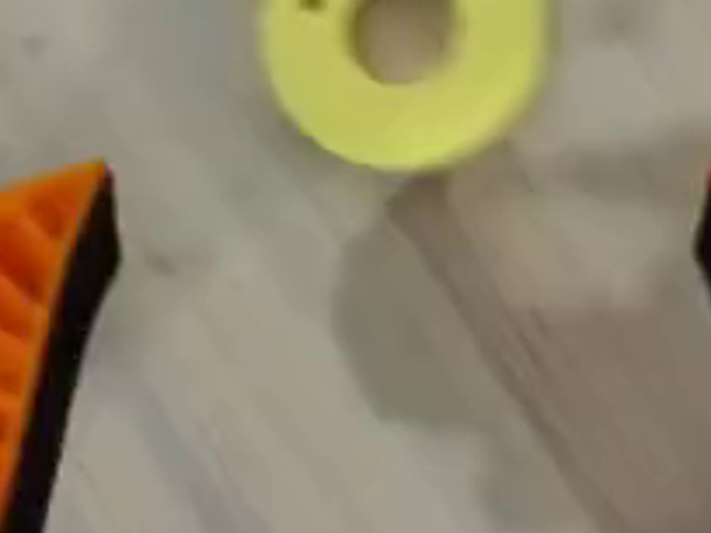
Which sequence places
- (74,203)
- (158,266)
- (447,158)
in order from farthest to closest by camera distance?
(158,266)
(447,158)
(74,203)

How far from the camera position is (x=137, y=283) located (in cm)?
43.4

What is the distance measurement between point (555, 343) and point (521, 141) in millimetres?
66

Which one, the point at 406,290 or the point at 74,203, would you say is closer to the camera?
the point at 74,203

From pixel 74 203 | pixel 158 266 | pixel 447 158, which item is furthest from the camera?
pixel 158 266

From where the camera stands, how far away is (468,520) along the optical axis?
425 mm

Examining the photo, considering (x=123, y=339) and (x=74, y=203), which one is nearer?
(x=74, y=203)

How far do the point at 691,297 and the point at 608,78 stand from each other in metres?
0.074

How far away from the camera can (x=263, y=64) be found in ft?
1.373

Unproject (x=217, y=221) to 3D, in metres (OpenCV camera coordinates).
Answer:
(-0.046, -0.016, 0.427)

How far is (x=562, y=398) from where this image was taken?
0.415m

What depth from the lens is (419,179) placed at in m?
0.414

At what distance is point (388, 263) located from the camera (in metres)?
0.419

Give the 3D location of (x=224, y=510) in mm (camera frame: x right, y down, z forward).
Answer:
(-44, 81, 438)

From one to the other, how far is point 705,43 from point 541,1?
5.4 centimetres

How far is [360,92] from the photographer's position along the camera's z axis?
15.73 inches

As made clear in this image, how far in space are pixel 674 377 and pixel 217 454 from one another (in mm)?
153

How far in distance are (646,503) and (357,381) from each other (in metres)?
0.100

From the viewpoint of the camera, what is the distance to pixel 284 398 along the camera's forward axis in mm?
430

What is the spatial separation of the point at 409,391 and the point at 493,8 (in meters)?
0.128

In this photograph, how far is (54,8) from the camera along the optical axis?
1.404ft

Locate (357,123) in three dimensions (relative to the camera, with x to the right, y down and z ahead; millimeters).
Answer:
(1, -45, 401)

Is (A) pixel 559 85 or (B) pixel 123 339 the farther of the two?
(B) pixel 123 339
